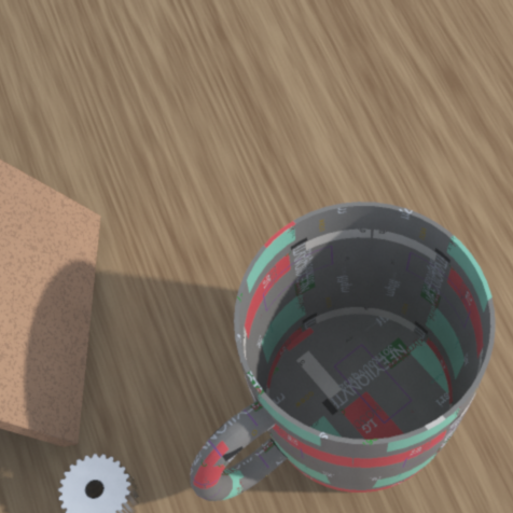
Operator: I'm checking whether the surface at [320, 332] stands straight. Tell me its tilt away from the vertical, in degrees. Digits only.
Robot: 90
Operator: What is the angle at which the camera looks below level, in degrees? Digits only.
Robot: 64
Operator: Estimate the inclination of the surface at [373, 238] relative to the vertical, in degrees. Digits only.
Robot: 1
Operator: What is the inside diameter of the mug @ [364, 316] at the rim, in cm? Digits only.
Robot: 8
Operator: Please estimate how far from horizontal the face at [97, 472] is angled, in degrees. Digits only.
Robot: 0
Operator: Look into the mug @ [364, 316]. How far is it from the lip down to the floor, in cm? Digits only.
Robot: 9
